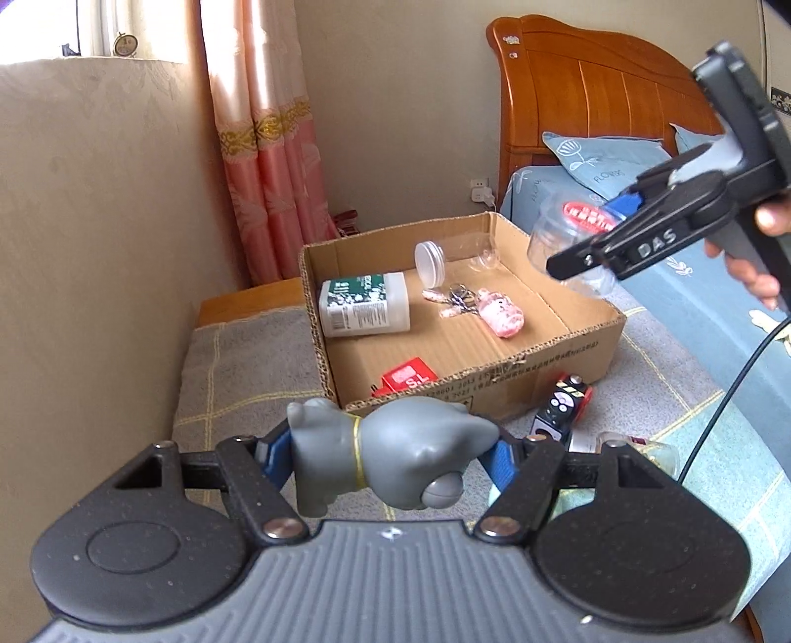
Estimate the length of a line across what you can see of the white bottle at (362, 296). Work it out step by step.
Real size ≈ 6.1 cm
Edges: (361, 275), (366, 335)
Size in the image = √((366 - 361)² + (335 - 275)²) = 60 px
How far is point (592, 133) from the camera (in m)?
1.155
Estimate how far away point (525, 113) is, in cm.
109.1
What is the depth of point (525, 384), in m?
0.264
